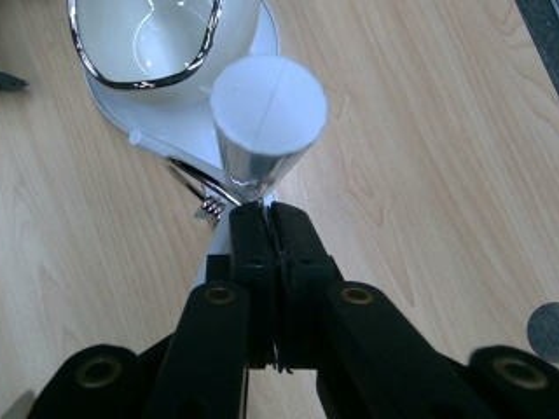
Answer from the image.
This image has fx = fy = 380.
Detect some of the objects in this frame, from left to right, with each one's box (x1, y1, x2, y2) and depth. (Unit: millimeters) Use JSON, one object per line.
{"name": "white bowl", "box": [68, 0, 259, 105], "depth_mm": 312}
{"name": "white tray", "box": [84, 2, 280, 180], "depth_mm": 315}

